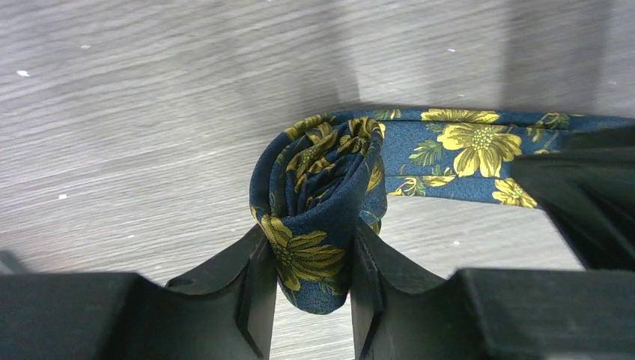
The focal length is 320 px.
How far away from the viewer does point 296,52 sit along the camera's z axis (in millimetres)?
164

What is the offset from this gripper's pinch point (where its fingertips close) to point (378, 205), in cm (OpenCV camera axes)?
(3.1, -0.7, 0.0)

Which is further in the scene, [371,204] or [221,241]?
[221,241]

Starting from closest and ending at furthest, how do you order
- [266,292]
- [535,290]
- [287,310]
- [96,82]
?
[535,290]
[266,292]
[96,82]
[287,310]

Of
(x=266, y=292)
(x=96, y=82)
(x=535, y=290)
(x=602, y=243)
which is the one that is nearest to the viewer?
(x=535, y=290)

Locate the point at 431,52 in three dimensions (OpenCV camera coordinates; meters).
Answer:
(0.060, -0.067, 0.168)

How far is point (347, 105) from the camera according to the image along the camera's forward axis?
180 mm

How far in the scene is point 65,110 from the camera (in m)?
0.17

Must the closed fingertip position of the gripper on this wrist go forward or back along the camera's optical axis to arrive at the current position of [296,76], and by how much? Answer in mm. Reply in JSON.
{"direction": "forward", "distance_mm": 21}

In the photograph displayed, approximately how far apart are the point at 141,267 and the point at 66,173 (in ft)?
0.26

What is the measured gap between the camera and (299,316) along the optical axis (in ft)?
0.86

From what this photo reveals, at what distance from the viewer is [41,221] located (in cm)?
20.4

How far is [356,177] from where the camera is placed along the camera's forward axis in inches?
4.64

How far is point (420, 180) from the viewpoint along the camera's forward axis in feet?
0.64

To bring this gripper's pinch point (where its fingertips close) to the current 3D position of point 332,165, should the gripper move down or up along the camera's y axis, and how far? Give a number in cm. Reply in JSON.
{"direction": "up", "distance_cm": 2.5}

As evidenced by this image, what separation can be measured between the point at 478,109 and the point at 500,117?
0.01 meters

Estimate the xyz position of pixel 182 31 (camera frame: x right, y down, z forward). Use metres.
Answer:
(-0.066, -0.073, 0.157)

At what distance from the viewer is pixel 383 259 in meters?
0.09

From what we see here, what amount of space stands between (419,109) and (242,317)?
150mm

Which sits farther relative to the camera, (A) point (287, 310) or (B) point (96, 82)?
(A) point (287, 310)

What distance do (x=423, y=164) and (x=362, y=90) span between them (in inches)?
2.21

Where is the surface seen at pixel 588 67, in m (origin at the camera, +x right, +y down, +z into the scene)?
(0.150, -0.063, 0.177)

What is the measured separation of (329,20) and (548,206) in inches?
5.64

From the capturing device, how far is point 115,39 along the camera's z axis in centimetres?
15.6

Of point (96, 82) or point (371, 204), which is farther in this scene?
point (96, 82)

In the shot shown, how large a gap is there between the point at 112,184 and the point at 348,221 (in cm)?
15.6

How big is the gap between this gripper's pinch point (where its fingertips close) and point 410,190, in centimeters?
7.9
